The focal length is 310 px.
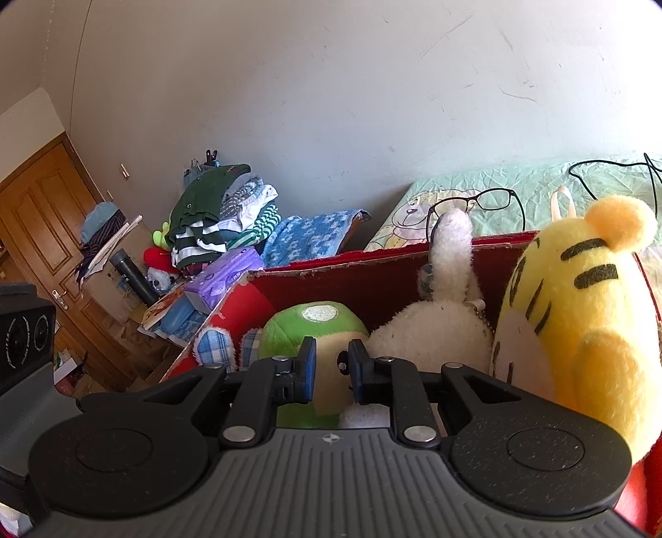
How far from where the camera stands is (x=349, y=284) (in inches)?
8.68

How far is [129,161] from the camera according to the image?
1239 mm

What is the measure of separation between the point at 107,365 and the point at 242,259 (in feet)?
7.053

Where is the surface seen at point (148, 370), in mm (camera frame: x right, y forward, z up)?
(-777, 1080, -424)

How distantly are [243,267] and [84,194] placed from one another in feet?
7.586

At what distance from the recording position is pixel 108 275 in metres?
0.930

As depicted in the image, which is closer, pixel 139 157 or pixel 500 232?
pixel 500 232

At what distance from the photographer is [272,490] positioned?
0.040 m

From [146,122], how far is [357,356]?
1.280 metres

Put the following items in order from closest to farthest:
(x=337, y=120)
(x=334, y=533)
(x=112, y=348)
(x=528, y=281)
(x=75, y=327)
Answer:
(x=334, y=533) < (x=528, y=281) < (x=337, y=120) < (x=75, y=327) < (x=112, y=348)

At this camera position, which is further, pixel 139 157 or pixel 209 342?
pixel 139 157

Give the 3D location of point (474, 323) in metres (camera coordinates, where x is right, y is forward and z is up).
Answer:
(0.071, 0.142, -0.027)

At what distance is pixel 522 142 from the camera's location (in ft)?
1.444

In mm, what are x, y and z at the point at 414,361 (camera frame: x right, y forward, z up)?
(37, 132, -41)

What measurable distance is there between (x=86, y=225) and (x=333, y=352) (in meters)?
1.297

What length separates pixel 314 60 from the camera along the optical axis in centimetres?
52.9

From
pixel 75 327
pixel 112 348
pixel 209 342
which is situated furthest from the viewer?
pixel 112 348

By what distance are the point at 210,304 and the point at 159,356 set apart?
30.68 inches

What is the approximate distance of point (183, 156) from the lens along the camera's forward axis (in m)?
0.977

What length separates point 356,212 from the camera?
63.3 centimetres

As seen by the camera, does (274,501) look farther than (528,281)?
No

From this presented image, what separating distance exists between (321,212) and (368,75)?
0.402 m

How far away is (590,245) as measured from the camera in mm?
77
